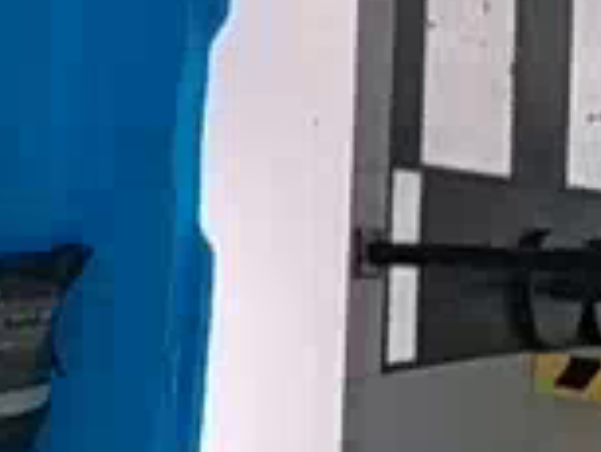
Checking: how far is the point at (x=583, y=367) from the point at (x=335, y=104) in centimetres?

About 194.2 centimeters

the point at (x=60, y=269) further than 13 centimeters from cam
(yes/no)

Yes

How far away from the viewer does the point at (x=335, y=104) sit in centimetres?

About 49.2 centimeters

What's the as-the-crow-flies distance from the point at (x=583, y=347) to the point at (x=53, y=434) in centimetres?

About 226.8 centimeters

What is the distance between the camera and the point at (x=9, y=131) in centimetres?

About 33.0 centimeters

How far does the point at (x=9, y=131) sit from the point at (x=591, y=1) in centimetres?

About 252.0 centimeters

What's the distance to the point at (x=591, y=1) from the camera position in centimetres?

About 258.0 centimeters

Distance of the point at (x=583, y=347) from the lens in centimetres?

About 241.8 centimeters

